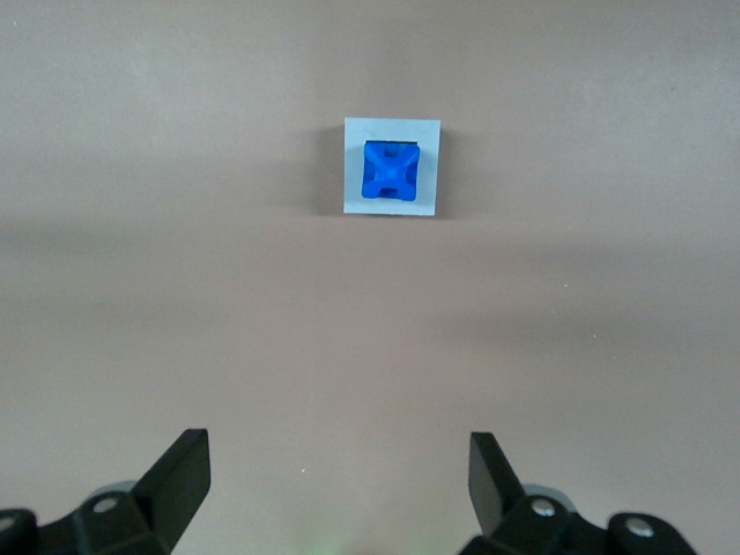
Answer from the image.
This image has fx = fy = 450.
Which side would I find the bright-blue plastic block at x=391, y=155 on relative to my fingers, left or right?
Right, I think.

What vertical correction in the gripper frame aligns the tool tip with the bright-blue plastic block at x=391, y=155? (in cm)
You'd move 13.5 centimetres up.

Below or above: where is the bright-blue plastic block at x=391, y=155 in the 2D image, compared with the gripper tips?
The bright-blue plastic block at x=391, y=155 appears above the gripper tips in the 2D image.

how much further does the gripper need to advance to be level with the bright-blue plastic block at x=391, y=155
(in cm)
29.1 centimetres from the fingertips.

